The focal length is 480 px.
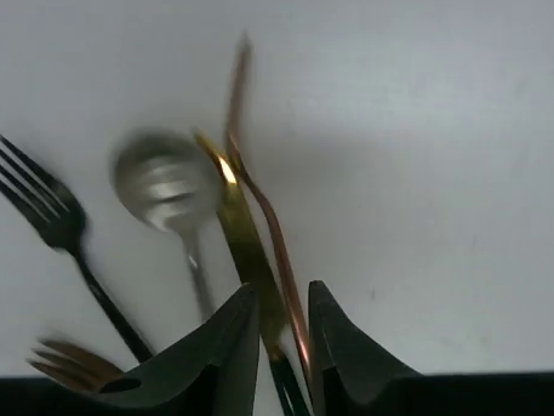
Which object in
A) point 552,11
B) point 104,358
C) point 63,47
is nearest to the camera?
point 552,11

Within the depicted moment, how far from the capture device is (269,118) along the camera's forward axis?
0.226m

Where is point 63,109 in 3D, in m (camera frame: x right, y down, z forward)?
(-0.102, -0.047, 0.235)

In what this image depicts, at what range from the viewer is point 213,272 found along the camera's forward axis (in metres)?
0.239

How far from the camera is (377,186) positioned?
8.88 inches

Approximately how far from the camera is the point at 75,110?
0.771 feet

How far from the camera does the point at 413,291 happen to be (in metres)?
0.231

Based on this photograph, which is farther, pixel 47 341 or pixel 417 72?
pixel 47 341

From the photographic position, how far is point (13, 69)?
0.235 m

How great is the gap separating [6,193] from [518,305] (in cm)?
25.7

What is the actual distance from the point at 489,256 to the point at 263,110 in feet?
0.420

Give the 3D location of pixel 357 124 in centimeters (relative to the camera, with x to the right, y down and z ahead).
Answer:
(3.7, -3.9, 22.3)

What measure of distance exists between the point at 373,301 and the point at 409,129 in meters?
0.085

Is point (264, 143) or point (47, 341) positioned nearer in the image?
point (264, 143)

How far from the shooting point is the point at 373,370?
8.0 centimetres

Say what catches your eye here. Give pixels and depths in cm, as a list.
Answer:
- copper fork [74, 360]: 25.1 cm
- dark fork [38, 195]: 23.9 cm

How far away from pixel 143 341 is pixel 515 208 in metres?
0.197

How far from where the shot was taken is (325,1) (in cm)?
21.7
